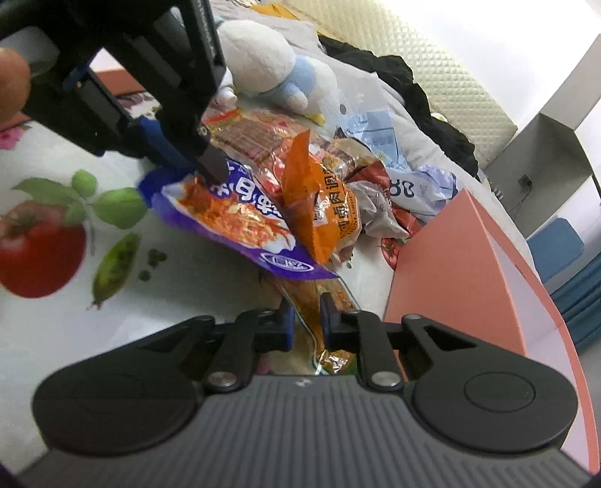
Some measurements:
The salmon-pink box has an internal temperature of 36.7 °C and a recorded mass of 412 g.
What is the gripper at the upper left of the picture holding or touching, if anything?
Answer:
A purple and orange snack packet
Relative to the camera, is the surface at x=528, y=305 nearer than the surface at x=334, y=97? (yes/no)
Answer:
yes
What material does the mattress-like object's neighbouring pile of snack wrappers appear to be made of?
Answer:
Thin, shiny plastic film
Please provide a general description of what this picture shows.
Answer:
A black gripper is positioned over a surface printed with fruit and vegetables, with colourful snack packets, a salmon-pink box and a white and blue plush toy in view.
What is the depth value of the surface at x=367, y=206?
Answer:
approx. 11.5 inches
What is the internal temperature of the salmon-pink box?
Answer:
The internal temperature of the salmon-pink box is 36.7 °C.
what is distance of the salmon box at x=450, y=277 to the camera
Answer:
approx. 7.5 inches
